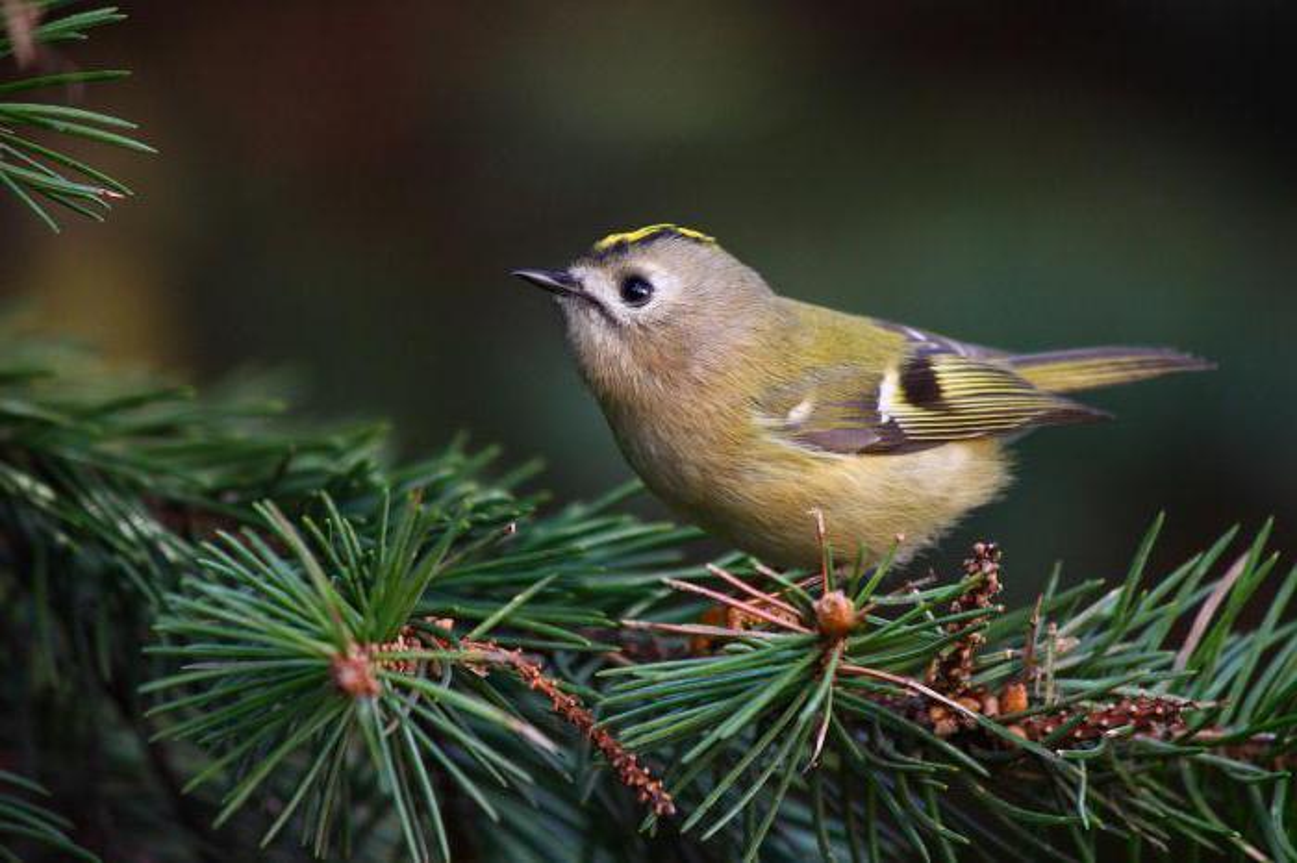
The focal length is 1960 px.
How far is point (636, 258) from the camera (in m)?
0.248
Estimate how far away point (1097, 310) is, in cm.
28.6
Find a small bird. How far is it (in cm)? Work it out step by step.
Position in the image: (803, 402)
Opposite edges: (519, 275), (1203, 369)
Apparent size = √((1203 - 519)² + (369 - 275)²) = 690 px
Real size ≈ 8.7 cm
Depth = focal length · real size / apparent size = 1960 · 8.7 / 690 = 24.7 cm
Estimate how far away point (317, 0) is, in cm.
33.8
